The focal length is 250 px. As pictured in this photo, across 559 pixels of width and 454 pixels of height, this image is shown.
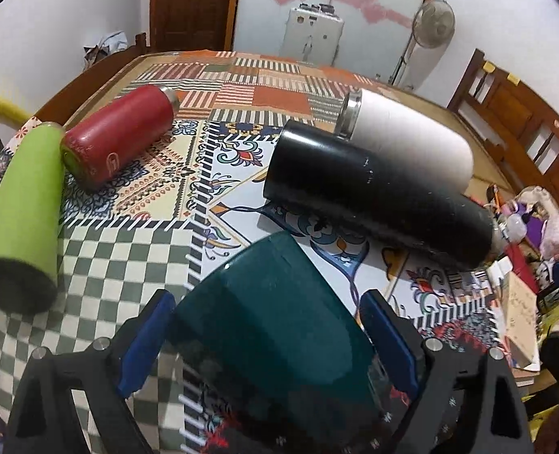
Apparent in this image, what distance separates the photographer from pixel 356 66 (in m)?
1.733

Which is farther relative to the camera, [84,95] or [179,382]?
[84,95]

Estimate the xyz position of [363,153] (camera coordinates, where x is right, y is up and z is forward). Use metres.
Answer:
(0.057, 0.049, 0.156)

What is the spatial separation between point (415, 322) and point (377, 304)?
9.2 centimetres

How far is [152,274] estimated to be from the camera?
0.145m

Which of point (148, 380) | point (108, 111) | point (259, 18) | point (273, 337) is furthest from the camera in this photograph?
point (259, 18)

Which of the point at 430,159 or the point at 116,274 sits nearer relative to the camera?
the point at 116,274

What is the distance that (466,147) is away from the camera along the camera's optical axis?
0.182 meters

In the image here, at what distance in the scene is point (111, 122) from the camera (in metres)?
0.159

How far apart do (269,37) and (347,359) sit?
2.141 metres

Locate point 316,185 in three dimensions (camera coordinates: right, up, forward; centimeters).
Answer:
(2.3, 2.6, 15.5)

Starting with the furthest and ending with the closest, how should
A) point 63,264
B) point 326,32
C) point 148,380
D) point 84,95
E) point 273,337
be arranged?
1. point 326,32
2. point 84,95
3. point 63,264
4. point 148,380
5. point 273,337

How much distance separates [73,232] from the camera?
0.148 m

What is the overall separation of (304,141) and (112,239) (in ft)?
0.500

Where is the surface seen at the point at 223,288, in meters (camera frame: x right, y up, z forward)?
(-0.018, -0.020, 0.079)

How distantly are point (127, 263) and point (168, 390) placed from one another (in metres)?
0.088

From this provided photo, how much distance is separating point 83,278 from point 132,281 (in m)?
0.041

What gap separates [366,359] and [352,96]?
0.199 metres

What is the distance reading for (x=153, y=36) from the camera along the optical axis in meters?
1.792

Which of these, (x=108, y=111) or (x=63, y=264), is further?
(x=108, y=111)

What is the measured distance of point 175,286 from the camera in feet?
0.471

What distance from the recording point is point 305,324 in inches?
3.25

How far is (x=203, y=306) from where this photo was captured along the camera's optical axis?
0.263 feet
